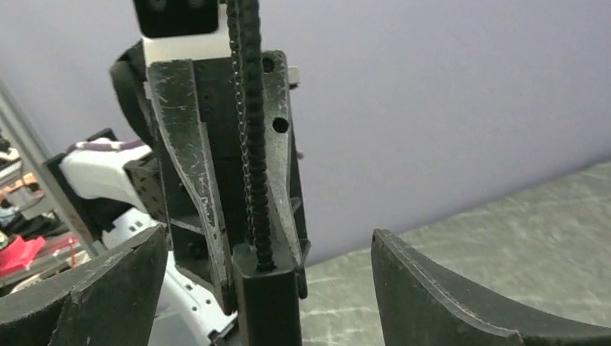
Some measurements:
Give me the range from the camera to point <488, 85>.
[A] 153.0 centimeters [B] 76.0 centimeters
[B] 76.0 centimeters
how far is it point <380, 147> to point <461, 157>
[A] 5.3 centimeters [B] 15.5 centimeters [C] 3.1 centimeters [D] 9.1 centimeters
[B] 15.5 centimeters
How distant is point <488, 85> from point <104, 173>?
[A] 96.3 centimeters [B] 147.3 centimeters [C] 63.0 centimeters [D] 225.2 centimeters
[C] 63.0 centimeters
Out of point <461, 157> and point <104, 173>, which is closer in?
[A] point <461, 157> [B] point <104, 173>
[B] point <104, 173>
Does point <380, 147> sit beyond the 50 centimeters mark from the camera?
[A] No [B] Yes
[B] Yes
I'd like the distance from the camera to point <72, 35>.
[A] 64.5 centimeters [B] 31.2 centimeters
[A] 64.5 centimeters
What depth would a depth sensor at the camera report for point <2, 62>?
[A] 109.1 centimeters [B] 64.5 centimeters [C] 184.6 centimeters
[B] 64.5 centimeters
